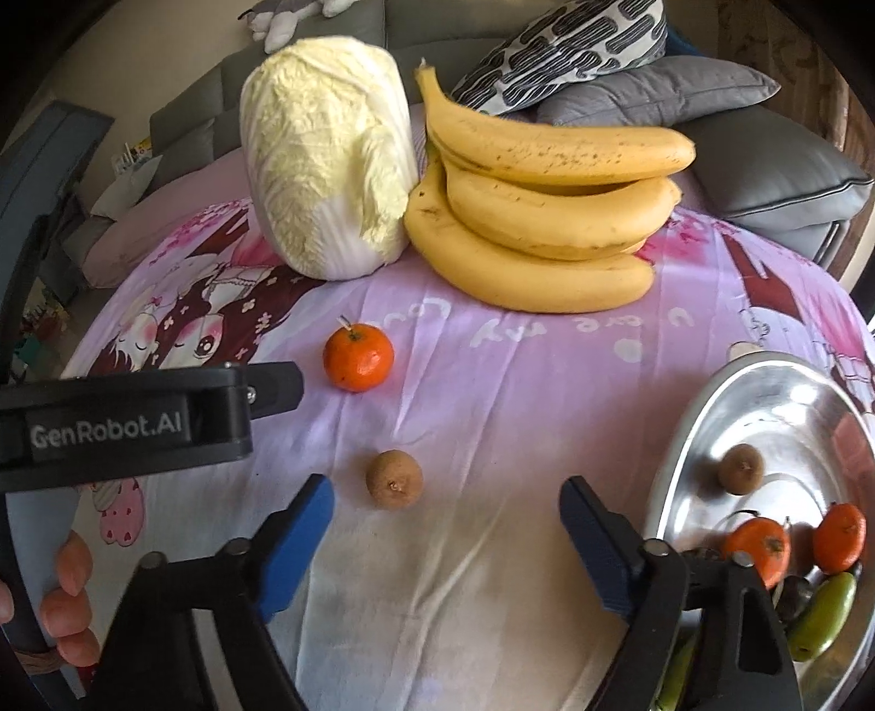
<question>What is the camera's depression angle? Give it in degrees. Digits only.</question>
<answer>52</answer>
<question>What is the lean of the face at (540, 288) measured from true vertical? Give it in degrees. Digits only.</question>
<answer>34</answer>
